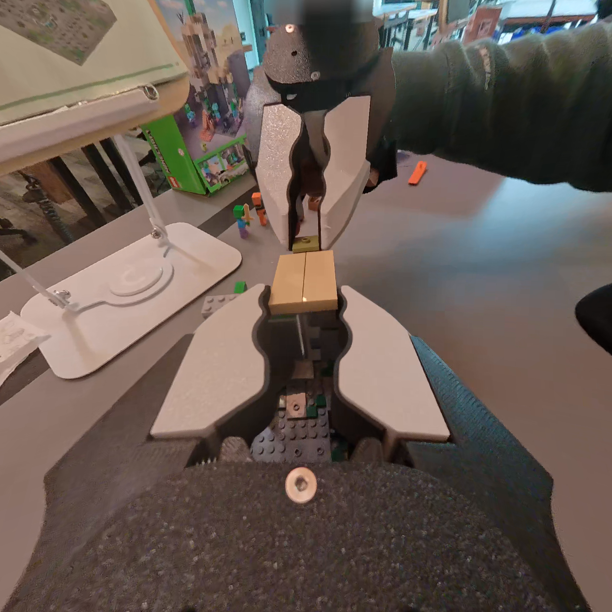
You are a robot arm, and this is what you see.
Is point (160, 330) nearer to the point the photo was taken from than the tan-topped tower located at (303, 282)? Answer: no
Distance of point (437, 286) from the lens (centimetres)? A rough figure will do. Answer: Its depth is about 29 centimetres.
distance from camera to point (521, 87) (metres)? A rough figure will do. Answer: Its depth is about 0.21 metres.
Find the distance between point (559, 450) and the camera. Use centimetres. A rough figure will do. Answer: About 18 centimetres from the camera.
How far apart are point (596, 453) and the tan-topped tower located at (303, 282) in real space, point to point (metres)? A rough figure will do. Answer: Roughly 0.24 metres.
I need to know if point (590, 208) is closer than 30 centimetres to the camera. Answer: no
